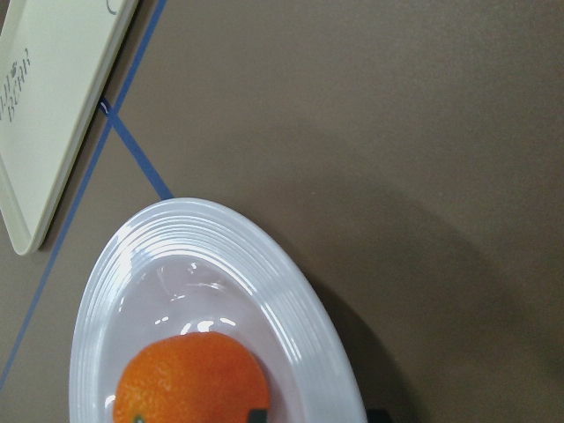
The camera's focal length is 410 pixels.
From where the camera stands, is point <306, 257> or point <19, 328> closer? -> Point <306, 257>
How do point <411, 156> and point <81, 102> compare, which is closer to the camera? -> Point <411, 156>
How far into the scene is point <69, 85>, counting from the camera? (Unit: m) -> 0.377 m
